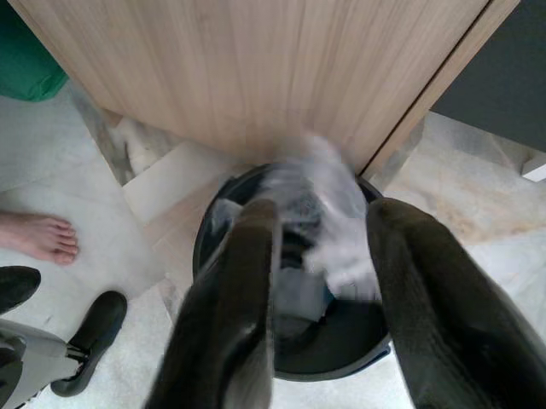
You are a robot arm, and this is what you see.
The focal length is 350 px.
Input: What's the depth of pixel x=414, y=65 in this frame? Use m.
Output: 0.295
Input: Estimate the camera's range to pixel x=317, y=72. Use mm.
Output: 351
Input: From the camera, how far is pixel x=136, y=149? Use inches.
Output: 31.1
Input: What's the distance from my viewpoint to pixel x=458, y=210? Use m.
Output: 0.764
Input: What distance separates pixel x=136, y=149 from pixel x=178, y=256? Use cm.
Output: 27.0
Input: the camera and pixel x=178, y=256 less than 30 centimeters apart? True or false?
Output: false
